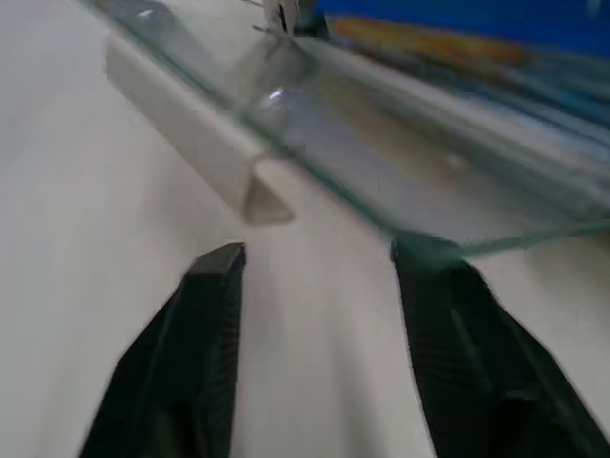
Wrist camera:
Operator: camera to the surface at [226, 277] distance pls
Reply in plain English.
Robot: Looks like 0.08m.
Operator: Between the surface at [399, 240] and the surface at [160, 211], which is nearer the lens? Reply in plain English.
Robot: The surface at [399, 240] is closest.
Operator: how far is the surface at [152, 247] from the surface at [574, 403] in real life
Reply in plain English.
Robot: Straight line: 0.20m.
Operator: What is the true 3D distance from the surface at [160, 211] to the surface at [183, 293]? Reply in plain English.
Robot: The distance is about 0.18m.
